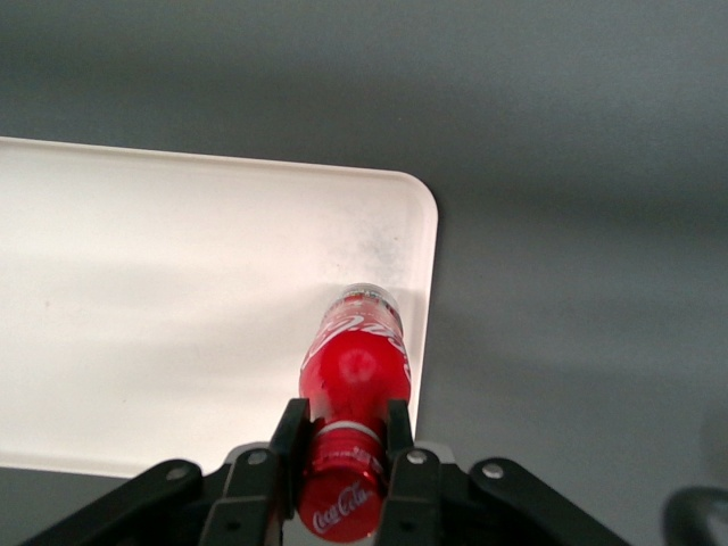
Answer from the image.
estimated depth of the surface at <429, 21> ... 32.7 cm
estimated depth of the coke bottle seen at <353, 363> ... 17.0 cm
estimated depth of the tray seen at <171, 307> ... 35.1 cm
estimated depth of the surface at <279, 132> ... 33.6 cm
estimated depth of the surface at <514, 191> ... 34.1 cm
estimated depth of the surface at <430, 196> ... 33.6 cm
